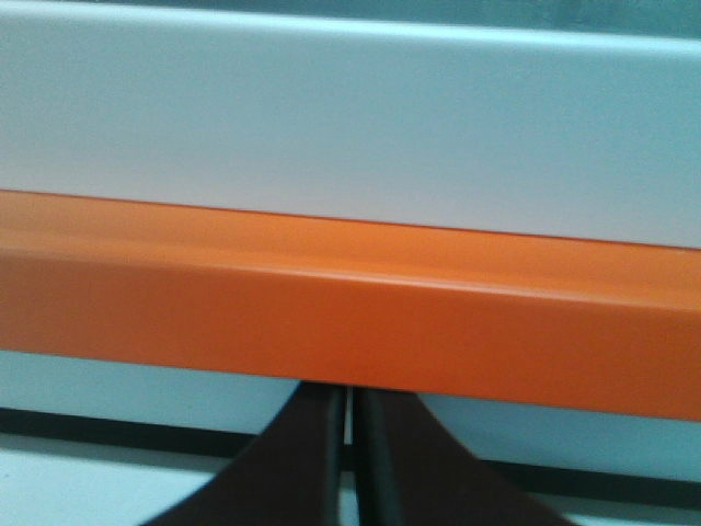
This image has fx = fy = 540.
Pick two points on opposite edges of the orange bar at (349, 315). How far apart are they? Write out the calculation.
Real size ≈ 2.9 cm
Edge pixels: (343, 382), (358, 221)
Apparent size = √((358 - 343)² + (382 - 221)²) = 162 px
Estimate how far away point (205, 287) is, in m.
0.091
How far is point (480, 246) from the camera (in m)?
0.096
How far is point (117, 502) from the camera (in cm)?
12.9
